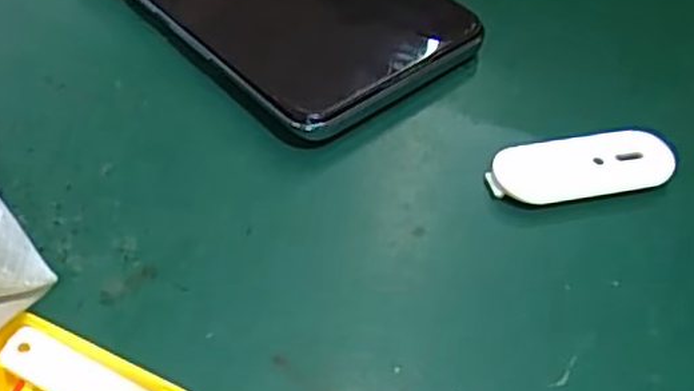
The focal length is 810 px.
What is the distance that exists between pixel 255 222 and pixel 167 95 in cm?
5.5

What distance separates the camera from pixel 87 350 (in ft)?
0.505

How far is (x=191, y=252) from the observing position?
0.624 feet

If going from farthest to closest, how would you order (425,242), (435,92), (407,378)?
(435,92)
(425,242)
(407,378)

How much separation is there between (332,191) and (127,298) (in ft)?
0.194

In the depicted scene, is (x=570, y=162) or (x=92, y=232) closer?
(x=92, y=232)

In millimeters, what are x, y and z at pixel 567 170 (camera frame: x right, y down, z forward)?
(58, -7, 216)

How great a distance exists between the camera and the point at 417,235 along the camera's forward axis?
0.202 meters

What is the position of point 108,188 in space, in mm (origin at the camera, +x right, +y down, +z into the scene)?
(-62, -2, 207)

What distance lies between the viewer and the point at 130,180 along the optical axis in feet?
0.687

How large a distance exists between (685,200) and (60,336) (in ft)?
0.520

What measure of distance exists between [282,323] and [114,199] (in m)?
0.058

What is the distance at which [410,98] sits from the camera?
0.760 feet

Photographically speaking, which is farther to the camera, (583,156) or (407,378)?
(583,156)

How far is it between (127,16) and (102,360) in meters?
0.129

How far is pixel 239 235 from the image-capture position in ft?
0.641

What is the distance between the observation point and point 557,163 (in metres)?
0.216

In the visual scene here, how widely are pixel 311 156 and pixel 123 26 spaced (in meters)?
0.078

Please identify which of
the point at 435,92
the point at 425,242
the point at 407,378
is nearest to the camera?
the point at 407,378

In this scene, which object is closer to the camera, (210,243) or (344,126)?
(210,243)

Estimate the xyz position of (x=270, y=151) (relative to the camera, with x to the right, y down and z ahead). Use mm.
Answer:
(-21, -12, 216)

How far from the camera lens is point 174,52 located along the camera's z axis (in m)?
0.238

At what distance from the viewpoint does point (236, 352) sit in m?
0.176
